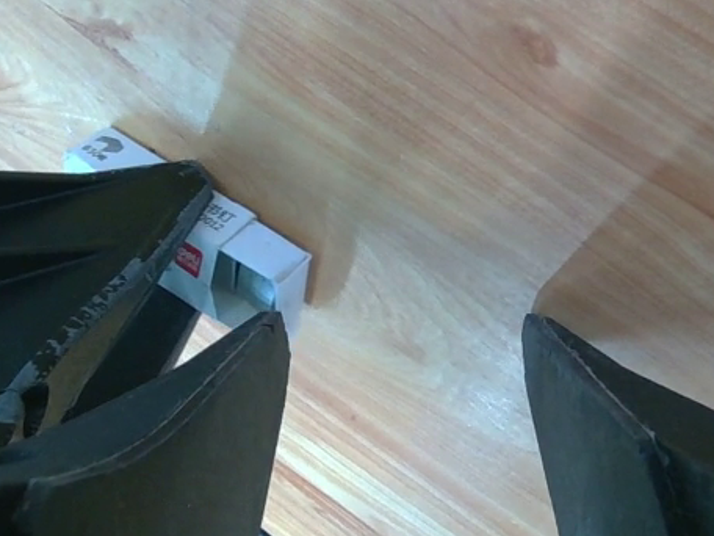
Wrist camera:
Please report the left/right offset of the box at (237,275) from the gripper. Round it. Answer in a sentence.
To be in line with the box at (237,275), the fingertips should slide 0.04 metres left.
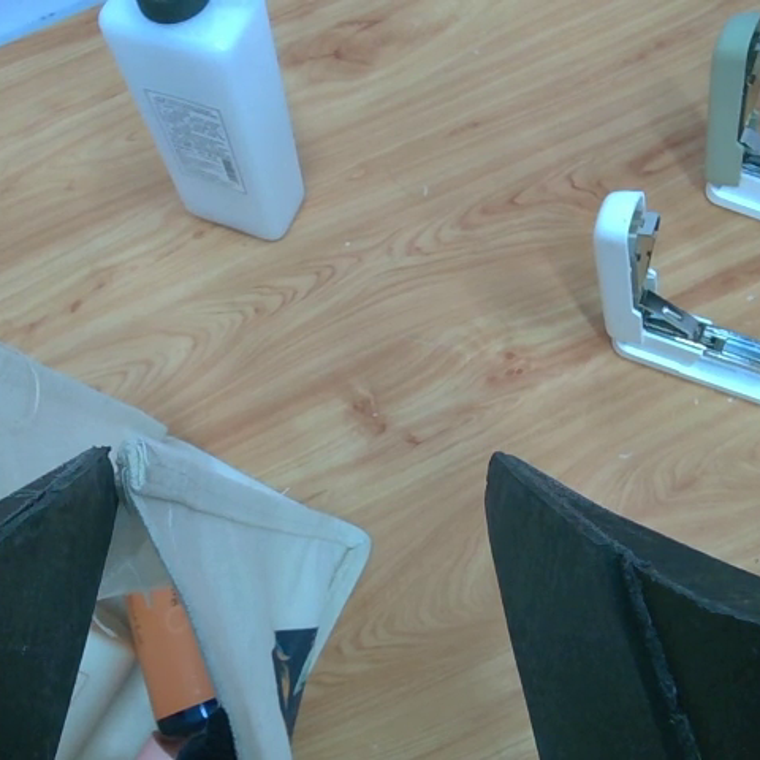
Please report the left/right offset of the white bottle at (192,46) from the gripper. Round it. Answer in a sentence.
To be in line with the white bottle at (192,46), the fingertips should slide 0.05 metres left.
